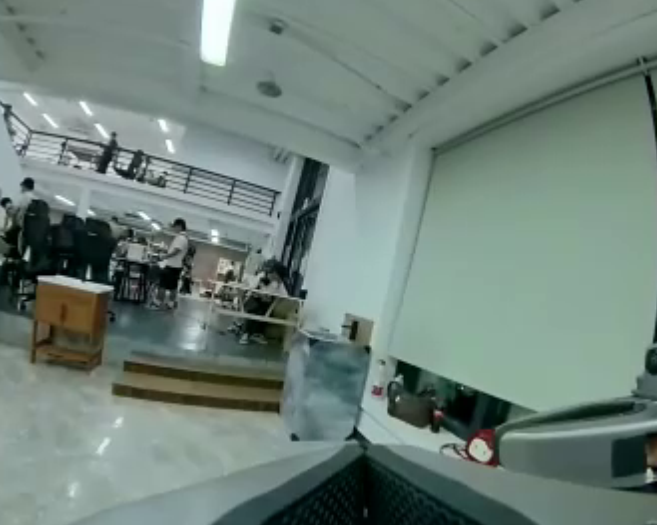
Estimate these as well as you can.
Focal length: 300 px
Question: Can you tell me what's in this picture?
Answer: It's a tilted view of a bright open workspace with people around desks on a raised floor, a railed upper level, a small wooden cabinet, wooden steps and a large pale blind on the right.

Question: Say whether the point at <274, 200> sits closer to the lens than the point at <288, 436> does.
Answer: no

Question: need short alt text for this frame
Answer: Tilted wide view of a two-level open office with a large pale blind on the right.

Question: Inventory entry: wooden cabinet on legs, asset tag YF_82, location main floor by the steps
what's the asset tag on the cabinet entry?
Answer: The asset tag is YF_82.

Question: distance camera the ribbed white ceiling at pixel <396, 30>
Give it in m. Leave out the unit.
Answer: 1.72

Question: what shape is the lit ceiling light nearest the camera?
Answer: It's a long, narrow rectangle.

